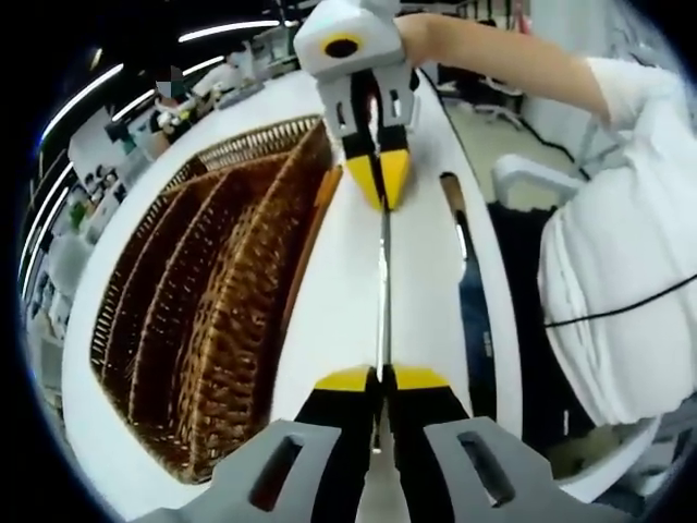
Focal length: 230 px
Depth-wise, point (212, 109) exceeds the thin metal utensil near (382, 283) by 681 mm.
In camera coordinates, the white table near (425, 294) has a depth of 143 mm.
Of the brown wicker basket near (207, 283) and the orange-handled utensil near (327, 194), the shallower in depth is the brown wicker basket.
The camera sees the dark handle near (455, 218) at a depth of 174 mm.
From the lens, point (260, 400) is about 114 mm away.
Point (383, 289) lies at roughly 146 mm from the camera.
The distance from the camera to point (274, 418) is 107 mm.
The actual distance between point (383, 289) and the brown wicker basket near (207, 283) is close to 149 mm.
